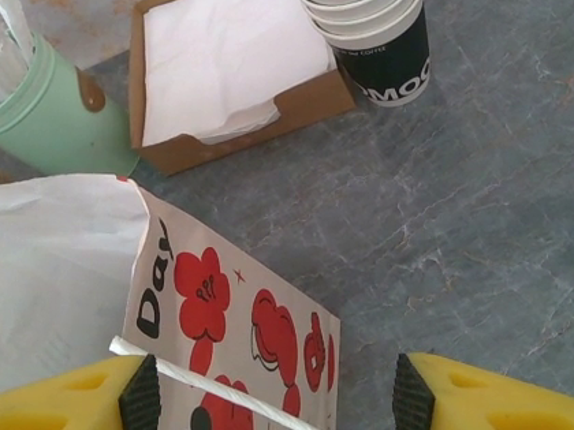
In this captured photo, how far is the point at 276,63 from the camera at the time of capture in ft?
1.56

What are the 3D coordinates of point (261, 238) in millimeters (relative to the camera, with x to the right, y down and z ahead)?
(-22, 19, 468)

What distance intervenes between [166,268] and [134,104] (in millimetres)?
365

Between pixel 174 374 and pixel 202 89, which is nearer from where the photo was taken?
pixel 174 374

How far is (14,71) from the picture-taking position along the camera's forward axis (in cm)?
42.1

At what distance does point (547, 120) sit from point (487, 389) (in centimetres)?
38.6

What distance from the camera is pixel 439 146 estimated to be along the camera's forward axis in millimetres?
436

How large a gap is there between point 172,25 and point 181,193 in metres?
0.19

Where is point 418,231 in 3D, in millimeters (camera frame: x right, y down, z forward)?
(101, 12, 415)

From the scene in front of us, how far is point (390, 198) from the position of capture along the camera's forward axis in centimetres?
43.5

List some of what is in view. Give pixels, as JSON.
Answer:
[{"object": "handle", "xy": [189, 369]}]

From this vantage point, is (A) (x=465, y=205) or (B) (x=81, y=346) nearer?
(B) (x=81, y=346)

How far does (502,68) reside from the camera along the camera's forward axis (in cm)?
44.1

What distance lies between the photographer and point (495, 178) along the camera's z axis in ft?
1.34

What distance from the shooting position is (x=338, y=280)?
0.43 m

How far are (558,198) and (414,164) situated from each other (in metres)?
0.11

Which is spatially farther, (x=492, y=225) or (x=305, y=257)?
(x=305, y=257)

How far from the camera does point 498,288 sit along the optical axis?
377mm
